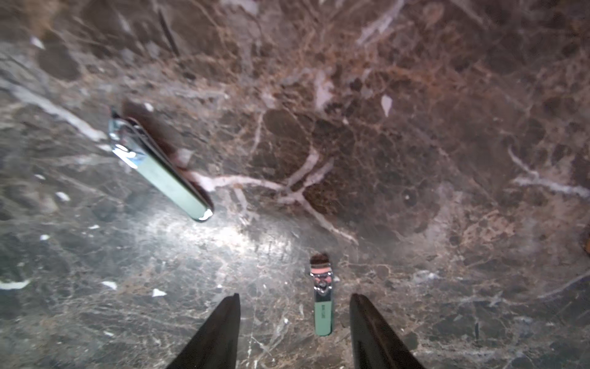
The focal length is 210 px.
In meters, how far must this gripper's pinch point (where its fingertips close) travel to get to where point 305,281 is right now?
0.035

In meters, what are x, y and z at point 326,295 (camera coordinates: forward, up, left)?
(0.128, -0.062, -0.021)

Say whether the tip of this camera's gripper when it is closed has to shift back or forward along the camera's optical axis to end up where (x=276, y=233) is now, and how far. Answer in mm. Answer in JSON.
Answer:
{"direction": "forward", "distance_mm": 22}

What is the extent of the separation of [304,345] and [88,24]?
0.199 metres

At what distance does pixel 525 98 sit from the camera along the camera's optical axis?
0.099 metres

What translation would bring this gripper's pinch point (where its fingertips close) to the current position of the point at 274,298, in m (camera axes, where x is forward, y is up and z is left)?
(0.037, -0.015, 0.012)

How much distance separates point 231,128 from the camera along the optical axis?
0.099 meters

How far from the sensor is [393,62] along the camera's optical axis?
0.092m

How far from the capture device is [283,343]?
146 millimetres

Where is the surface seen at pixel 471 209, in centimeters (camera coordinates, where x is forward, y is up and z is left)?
(11.7, -1.1, -10.2)

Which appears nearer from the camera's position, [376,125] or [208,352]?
[208,352]

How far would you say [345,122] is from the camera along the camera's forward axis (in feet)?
0.327

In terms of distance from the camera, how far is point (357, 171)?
10.8 centimetres

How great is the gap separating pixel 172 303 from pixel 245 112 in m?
0.119

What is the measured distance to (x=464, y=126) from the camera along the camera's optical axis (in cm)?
10.2

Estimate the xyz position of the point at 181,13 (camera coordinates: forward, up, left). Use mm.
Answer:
(84, 66, 45)

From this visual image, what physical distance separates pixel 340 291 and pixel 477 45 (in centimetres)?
13.8

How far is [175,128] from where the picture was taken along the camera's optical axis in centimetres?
9.8

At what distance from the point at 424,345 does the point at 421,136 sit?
0.472ft

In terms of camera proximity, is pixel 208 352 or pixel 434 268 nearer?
pixel 208 352

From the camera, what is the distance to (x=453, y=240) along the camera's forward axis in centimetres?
12.3

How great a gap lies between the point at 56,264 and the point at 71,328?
4.8cm

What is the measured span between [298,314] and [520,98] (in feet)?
0.533

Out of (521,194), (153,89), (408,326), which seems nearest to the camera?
(153,89)

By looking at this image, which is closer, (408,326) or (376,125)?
(376,125)

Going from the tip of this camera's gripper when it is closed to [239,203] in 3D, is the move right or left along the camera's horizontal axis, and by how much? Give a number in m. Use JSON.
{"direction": "left", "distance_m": 0.029}

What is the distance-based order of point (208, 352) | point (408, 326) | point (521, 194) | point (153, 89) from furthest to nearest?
point (408, 326) → point (521, 194) → point (153, 89) → point (208, 352)
